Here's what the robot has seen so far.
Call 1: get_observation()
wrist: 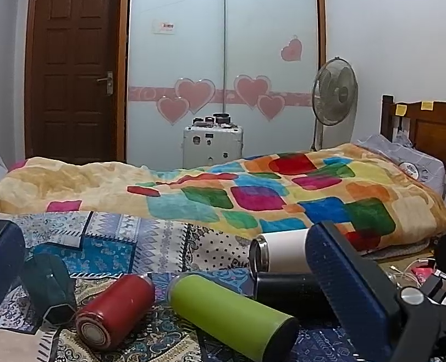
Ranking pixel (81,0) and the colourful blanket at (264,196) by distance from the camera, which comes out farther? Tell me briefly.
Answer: I'd go with pixel (81,0).
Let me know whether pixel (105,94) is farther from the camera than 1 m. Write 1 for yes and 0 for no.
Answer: 1
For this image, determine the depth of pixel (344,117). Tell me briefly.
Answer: Maybe 2.08 m.
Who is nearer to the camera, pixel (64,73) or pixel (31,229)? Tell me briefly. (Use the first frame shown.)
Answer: Pixel (31,229).
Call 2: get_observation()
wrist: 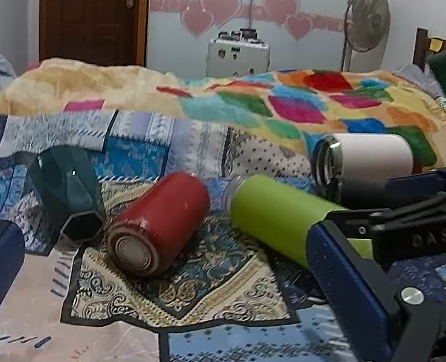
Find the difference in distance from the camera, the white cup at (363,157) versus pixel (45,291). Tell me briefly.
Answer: I'd say 0.17 m.
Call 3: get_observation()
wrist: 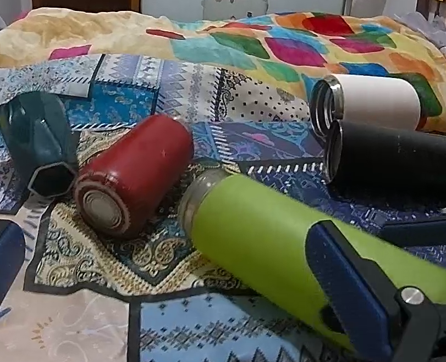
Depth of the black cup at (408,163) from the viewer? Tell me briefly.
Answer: It's roughly 0.29 m from the lens.
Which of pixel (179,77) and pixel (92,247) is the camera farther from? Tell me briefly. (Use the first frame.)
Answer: Looks like pixel (179,77).
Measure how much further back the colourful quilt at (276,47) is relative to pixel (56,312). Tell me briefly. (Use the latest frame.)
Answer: Depth difference is 0.64 m.
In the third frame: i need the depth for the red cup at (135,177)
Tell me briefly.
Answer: Approximately 0.23 m.
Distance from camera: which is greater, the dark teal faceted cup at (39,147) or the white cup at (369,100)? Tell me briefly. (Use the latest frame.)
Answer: The white cup.
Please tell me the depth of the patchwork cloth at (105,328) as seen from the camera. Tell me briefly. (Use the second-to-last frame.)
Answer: That's 0.21 m.
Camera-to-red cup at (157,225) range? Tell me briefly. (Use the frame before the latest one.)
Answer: Roughly 0.26 m.
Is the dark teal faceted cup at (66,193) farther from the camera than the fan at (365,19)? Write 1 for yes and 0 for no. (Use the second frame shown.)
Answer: 0
